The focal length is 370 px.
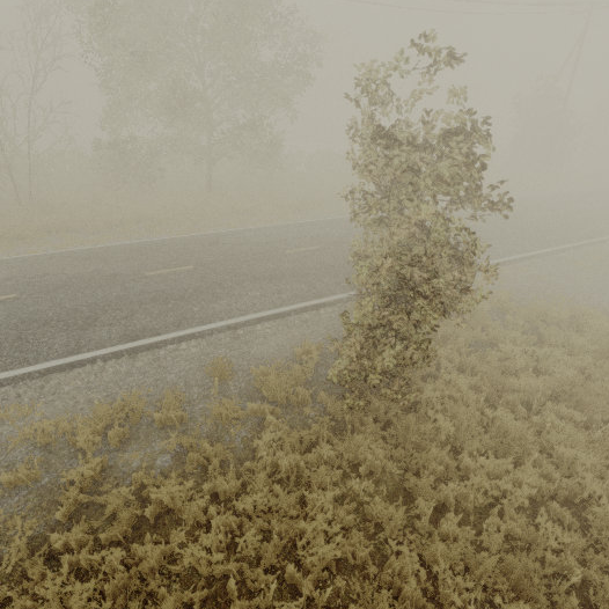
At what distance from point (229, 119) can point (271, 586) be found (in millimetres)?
23013

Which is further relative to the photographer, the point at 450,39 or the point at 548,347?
the point at 450,39

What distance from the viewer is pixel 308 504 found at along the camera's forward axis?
5.58m

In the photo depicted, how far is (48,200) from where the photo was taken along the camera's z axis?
731 inches

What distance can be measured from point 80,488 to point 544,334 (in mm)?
10973

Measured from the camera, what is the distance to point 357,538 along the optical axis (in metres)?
5.29

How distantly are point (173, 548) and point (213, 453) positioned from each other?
1.37 m

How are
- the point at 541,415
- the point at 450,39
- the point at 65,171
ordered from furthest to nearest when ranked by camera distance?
the point at 450,39
the point at 65,171
the point at 541,415

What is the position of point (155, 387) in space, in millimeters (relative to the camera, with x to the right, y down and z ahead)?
(-3140, 1738, 7729)

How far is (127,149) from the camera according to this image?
20.1 m

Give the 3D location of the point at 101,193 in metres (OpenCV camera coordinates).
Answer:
(-11.04, -6.00, 19.78)

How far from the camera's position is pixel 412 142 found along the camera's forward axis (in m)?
6.64

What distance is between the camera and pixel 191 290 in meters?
11.0

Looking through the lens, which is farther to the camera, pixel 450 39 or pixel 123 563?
pixel 450 39

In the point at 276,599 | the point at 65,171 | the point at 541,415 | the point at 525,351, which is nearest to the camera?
the point at 276,599

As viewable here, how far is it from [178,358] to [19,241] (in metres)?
11.0

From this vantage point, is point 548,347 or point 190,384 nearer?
point 190,384

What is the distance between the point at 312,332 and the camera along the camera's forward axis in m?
9.82

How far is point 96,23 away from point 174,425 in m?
15.8

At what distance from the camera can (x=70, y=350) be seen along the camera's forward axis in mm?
8367

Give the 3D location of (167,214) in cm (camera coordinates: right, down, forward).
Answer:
(-688, -449, 1831)

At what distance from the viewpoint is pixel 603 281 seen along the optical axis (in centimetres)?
1366

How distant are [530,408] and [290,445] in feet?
17.4
